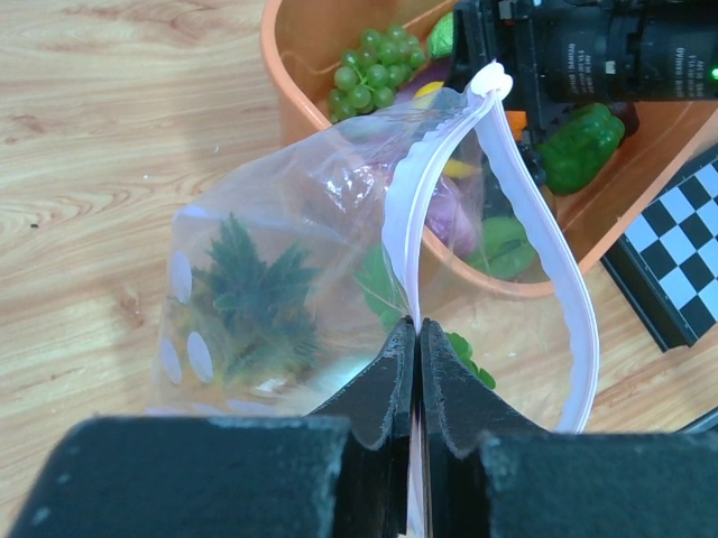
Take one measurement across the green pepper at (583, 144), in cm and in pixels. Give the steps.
True span ≈ 8.4 cm
Edge pixels: (546, 181), (613, 116)
Apparent span = √((613 − 546)² + (181 − 116)²) = 93 px
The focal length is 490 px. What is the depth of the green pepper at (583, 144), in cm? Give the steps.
Depth = focal length × true span ÷ apparent span = 490 × 8.4 ÷ 93 = 44.3 cm
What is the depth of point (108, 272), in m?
0.383
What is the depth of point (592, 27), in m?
0.269
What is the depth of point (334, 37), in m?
0.402
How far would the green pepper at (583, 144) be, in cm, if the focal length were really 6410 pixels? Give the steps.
Depth = focal length × true span ÷ apparent span = 6410 × 8.4 ÷ 93 = 579.0 cm
